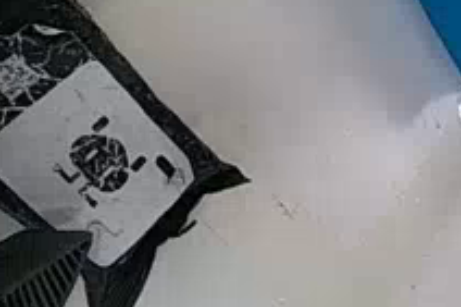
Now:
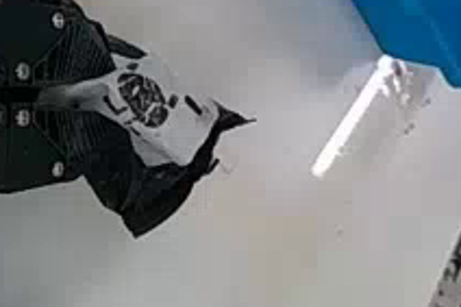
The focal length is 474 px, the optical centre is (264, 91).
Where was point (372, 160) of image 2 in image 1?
[453, 206]
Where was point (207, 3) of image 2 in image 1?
[274, 28]
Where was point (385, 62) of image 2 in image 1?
out of view
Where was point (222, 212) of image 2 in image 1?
[282, 262]
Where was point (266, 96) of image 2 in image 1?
[335, 132]
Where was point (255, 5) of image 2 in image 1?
[326, 30]
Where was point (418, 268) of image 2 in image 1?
out of view
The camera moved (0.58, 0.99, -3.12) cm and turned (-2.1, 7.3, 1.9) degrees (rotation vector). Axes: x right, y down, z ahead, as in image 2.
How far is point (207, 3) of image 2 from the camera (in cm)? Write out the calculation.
In image 1: (274, 28)
Lens distortion: small
Without the rotation = (274, 28) rotated by (2.1, -7.3, -1.9) degrees = (211, 10)
Parallax in y = 10 - 3 = 7 px, too small to triangulate
Estimated depth ≈ 29.9 cm
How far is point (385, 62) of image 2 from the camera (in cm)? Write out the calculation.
In image 1: out of view, so can't triangulate
Estimated depth ≈ 41.5 cm
